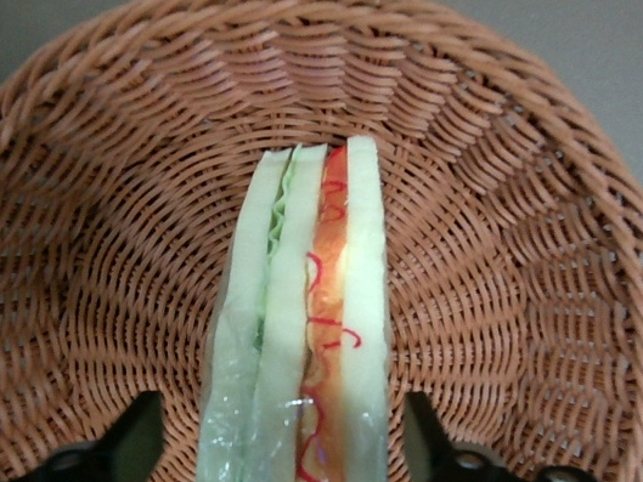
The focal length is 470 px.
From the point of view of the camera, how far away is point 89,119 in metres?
0.178

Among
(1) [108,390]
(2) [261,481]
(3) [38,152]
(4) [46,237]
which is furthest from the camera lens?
(1) [108,390]

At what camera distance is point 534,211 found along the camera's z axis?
187 mm

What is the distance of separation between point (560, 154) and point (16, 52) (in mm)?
232

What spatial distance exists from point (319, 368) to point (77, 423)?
159 mm

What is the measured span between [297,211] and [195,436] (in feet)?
0.431

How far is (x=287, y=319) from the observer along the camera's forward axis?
0.136 meters

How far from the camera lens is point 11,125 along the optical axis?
0.164m

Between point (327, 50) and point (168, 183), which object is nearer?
point (327, 50)

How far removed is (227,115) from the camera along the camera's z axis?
196 millimetres

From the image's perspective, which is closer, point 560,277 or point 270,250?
point 270,250

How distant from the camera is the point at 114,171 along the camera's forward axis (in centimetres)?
20.1

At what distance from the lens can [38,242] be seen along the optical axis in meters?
0.200

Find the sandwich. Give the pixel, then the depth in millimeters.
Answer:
[302, 356], 130 millimeters

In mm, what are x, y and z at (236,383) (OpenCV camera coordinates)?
(-24, 39, 129)

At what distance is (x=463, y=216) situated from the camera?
205mm

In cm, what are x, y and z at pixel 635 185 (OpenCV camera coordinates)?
(10.8, -1.9, 16.2)

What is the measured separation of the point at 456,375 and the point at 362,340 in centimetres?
10.1
